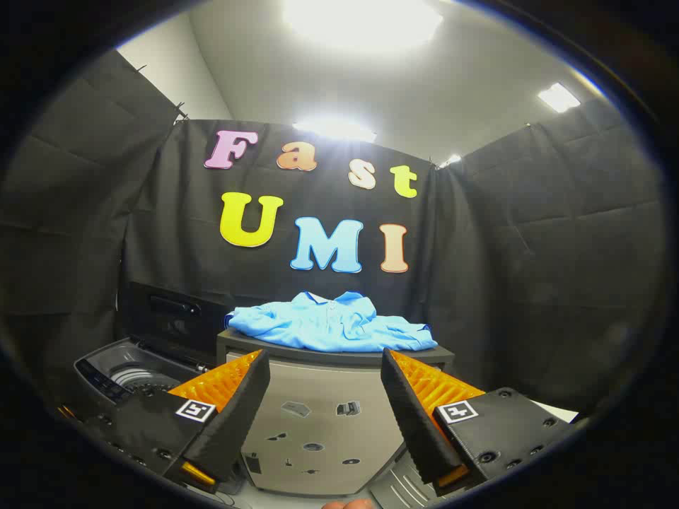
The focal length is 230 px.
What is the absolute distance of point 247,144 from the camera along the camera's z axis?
3.763 feet

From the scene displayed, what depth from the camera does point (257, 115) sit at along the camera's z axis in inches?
89.52

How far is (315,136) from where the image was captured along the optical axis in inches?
49.90

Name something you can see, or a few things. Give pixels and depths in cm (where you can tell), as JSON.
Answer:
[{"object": "grey cabinet", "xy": [326, 417]}, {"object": "light blue shirt", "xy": [332, 326], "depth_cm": 41.3}, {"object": "washing machine", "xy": [117, 370]}]

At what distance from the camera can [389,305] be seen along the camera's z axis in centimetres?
115.2

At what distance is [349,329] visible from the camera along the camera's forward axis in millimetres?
414

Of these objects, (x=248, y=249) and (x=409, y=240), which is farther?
(x=409, y=240)

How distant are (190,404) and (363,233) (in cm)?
118.1

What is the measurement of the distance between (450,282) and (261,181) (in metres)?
1.169

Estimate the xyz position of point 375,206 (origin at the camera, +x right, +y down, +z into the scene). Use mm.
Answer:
(203, -306, 1260)

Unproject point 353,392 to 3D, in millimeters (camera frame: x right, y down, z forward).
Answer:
(24, 239, 294)

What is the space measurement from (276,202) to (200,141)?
27.14 inches

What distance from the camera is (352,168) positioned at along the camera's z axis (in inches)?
50.47

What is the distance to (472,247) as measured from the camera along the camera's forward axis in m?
1.027

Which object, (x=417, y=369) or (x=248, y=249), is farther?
(x=248, y=249)

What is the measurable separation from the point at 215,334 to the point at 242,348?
0.890 ft

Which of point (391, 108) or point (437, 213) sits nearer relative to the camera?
point (437, 213)

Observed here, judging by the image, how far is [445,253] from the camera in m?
1.167
